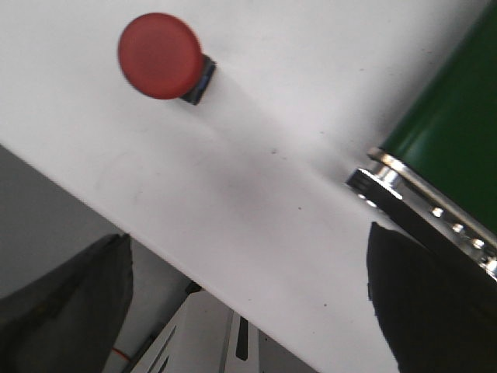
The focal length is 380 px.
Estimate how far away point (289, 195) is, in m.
0.261
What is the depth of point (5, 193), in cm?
104.1
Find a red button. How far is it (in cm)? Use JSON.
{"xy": [159, 52], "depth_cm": 17.3}
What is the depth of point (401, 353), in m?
0.093
